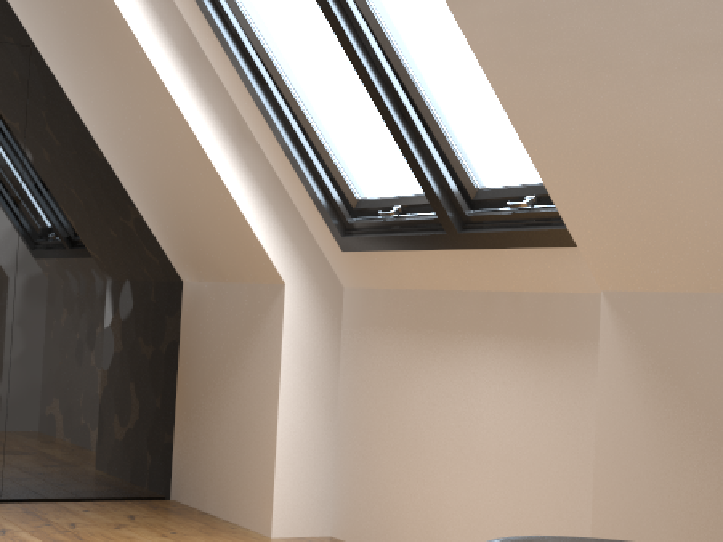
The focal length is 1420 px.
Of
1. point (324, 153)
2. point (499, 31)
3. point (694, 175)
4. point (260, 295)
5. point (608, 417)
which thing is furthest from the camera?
point (260, 295)

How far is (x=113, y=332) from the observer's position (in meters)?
6.44

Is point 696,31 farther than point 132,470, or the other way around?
point 132,470

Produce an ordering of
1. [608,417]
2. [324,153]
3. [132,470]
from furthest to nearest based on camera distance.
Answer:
[132,470], [324,153], [608,417]

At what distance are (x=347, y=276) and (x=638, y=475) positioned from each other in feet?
7.12

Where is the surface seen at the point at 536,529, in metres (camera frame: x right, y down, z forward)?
(0.55, 0.82, 4.54)

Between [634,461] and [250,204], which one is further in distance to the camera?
[250,204]

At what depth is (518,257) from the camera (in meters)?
4.57

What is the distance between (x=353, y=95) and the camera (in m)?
4.94

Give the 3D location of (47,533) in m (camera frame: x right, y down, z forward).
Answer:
(-1.20, 1.00, 5.44)

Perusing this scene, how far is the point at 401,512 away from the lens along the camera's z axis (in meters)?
5.28

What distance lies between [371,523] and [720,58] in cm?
293

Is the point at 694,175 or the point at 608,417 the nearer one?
the point at 694,175

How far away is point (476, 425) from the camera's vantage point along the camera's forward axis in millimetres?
4870

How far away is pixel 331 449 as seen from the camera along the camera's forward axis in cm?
575

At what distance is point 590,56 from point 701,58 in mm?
346

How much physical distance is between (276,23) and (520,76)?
5.42 feet

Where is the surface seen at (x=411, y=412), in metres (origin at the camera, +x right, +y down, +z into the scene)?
(0.18, 0.52, 5.26)

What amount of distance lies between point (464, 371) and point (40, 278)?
224cm

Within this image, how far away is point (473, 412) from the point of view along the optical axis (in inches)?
193

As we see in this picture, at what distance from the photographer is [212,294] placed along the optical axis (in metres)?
6.29

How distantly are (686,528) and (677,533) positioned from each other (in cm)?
4

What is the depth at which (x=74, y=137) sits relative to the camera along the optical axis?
6.35m
